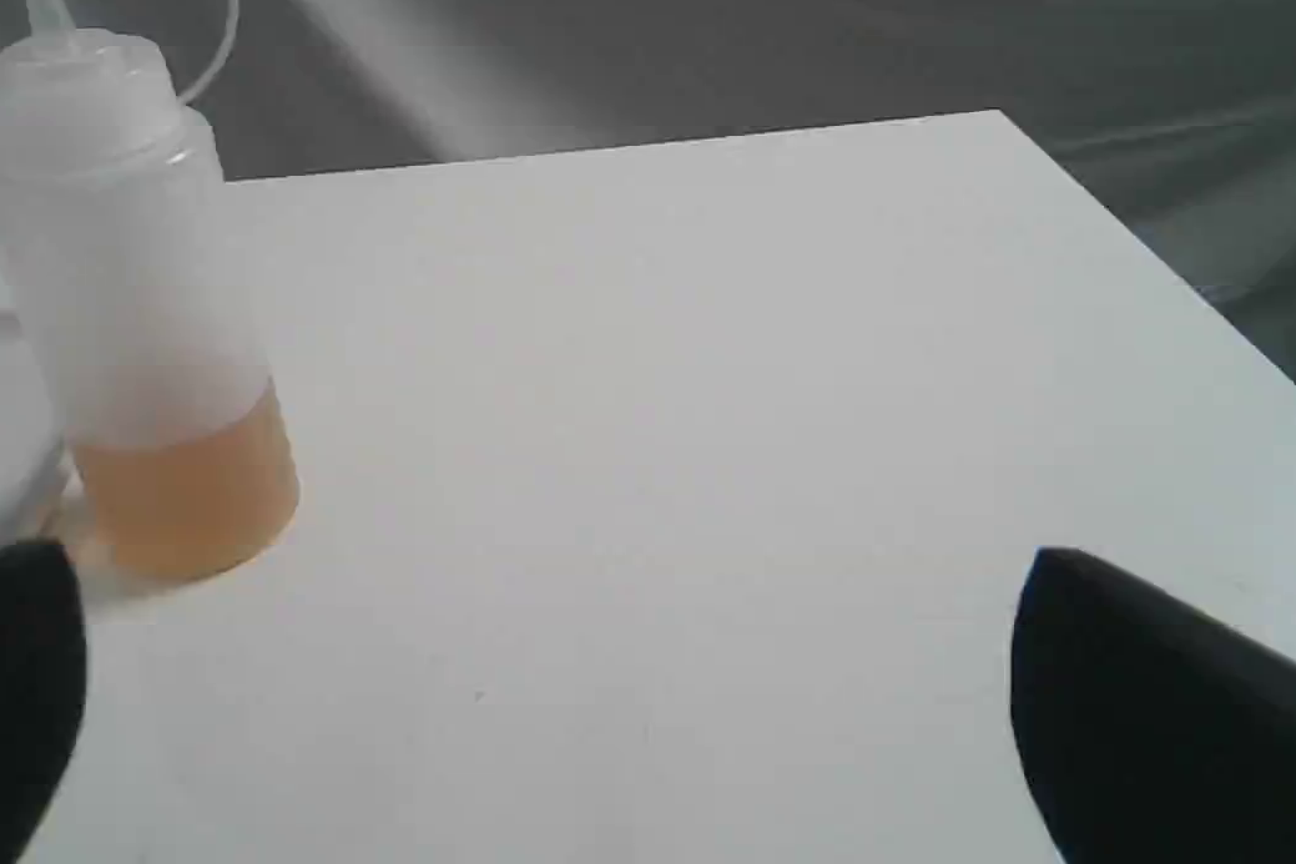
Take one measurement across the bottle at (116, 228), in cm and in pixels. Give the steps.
Physical size ≈ 18.1 cm
Edge pixels: (43, 33), (240, 561)
Size in pixels = √((240 − 43)² + (561 − 33)²) = 564 px
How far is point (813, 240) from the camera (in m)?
0.579
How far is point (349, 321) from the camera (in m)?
0.526
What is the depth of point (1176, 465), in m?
0.415
